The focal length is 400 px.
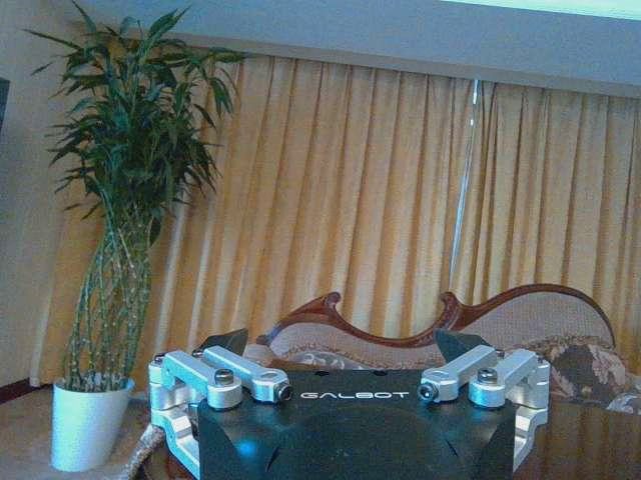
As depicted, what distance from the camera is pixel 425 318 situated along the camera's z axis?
2.399m

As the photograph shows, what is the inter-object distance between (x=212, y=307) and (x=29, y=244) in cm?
111.7

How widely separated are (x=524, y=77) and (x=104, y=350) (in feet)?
9.298

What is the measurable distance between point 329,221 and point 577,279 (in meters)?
1.584

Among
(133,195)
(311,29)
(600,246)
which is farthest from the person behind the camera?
(600,246)

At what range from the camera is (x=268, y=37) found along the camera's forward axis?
2.330 metres

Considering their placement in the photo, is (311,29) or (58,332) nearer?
(311,29)

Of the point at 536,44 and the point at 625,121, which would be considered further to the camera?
the point at 625,121

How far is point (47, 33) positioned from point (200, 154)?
3.964 feet

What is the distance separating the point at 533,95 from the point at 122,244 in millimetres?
2596

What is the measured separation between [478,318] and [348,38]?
5.515 ft

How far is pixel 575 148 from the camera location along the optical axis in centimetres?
250.8

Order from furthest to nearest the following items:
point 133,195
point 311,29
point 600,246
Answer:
point 600,246
point 311,29
point 133,195

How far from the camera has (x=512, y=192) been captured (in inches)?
98.28

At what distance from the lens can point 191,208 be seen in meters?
2.511

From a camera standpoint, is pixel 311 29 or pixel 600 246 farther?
pixel 600 246

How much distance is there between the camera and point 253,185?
2.517 m

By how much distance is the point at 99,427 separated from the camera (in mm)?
1710

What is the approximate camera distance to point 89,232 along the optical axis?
2508mm

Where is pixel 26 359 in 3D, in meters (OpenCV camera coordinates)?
(-1.803, 0.698, 2.374)

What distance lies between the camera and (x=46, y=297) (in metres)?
2.455

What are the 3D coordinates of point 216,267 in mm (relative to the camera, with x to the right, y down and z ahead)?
(-667, 141, 2481)

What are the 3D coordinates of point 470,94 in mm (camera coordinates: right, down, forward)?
(950, -973, 2531)
